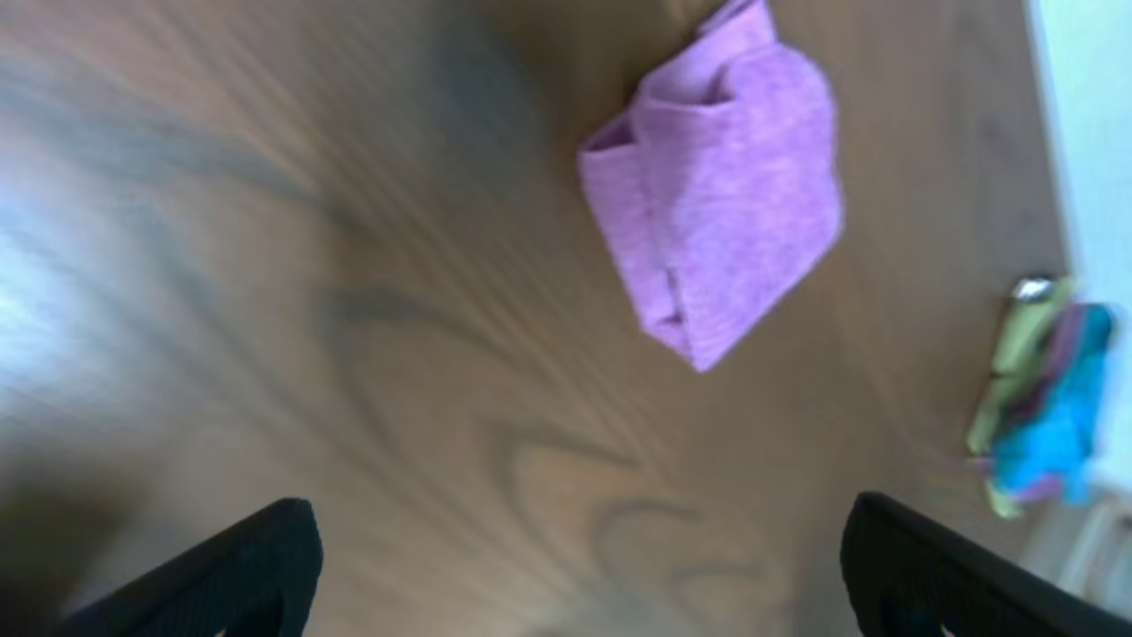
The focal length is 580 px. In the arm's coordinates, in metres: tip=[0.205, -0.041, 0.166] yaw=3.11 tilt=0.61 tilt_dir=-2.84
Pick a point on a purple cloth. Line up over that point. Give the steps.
Purple cloth: at (704, 167)
Spot straight below the gripper: (329, 303)
Gap right in the image ≈ 0.160 m
Gap up in the image ≈ 0.056 m
Image right, in the arm's axes = (cos(yaw), sin(yaw)) = (cos(3.11), sin(3.11)) = (-1.000, 0.032)
Image up, in the arm's axes = (-sin(yaw), cos(yaw)) = (-0.032, -1.000)
Move = gap right × image right + gap up × image up = 0.160 × (-1.000, 0.032) + 0.056 × (-0.032, -1.000) = (-0.162, -0.051) m
Target = tip + move = (0.205, -0.041) + (-0.162, -0.051) = (0.043, -0.092) m
Length of the move = √((-0.162)² + (-0.051)²) = 0.170 m
Lined up to begin with (within 0.02 m)? 0.170 ≥ 0.02, so no
